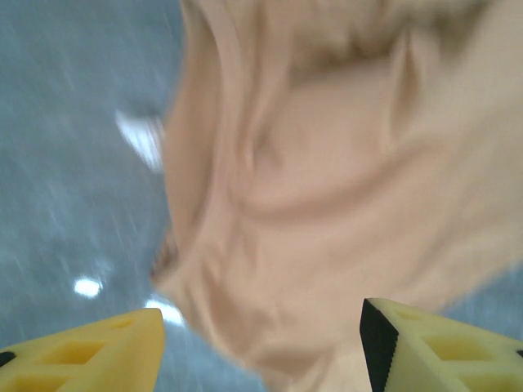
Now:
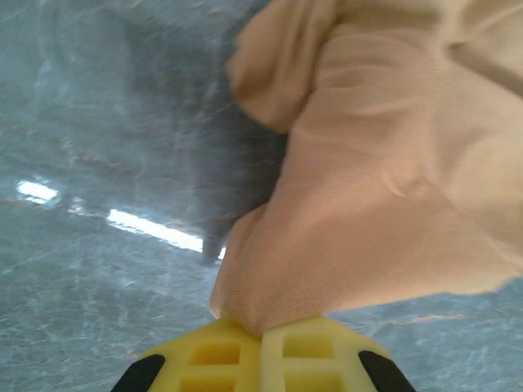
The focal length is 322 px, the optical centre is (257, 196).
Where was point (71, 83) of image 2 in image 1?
[67, 227]
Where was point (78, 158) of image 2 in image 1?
[71, 269]
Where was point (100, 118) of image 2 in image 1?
[83, 244]
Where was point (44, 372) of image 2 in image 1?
out of view
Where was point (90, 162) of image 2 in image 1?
[78, 271]
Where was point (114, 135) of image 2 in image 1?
[91, 253]
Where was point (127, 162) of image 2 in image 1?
[99, 269]
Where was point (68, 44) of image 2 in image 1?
[65, 207]
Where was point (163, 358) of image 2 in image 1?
on the gripper
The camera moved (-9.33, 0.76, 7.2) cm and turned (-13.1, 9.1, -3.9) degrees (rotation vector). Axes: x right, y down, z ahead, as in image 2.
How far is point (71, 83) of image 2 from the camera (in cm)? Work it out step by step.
Same point in image 1: (67, 227)
Lens distortion: small
Without the rotation = (67, 227) rotated by (13.1, -9.1, 3.9) degrees = (-11, 136)
Shift in x = -11 − 71 = -82 px
Pixels from centre = -11 − 257 = -268 px
Depth = (focal length × move right − pixels from centre × move ahead) ÷ shift = (322 × (-9.33) − (-268) × 7.2) ÷ (-82) = (-3004.26 − (-1929.6)) ÷ (-82) = -1074.66 ÷ (-82) = 13.1 cm
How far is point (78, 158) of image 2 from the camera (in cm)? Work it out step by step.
Same point in image 1: (71, 269)
Lens distortion: small
Without the rotation = (71, 269) rotated by (13.1, -9.1, 3.9) degrees = (-2, 182)
Shift in x = -2 − 78 = -80 px
Pixels from centre = -2 − 257 = -259 px
Depth = (focal length × move right − pixels from centre × move ahead) ÷ shift = (322 × (-9.33) − (-259) × 7.2) ÷ (-80) = (-3004.26 − (-1864.8)) ÷ (-80) = -1139.46 ÷ (-80) = 14.2 cm
